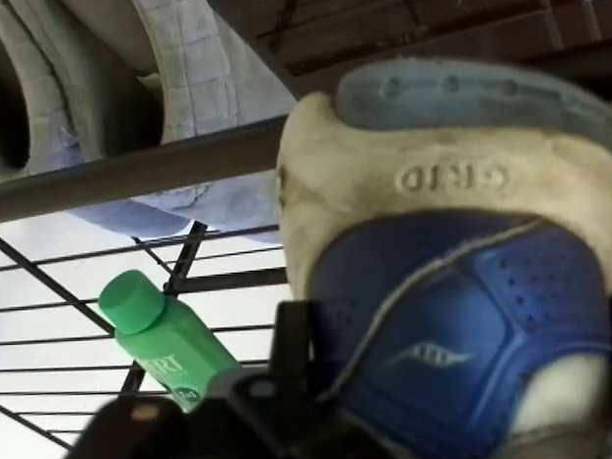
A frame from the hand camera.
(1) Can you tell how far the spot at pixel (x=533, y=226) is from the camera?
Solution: 136 millimeters
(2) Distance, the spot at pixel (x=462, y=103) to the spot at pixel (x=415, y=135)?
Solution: 11 millimeters
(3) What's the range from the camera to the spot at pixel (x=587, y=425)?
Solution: 129 millimeters
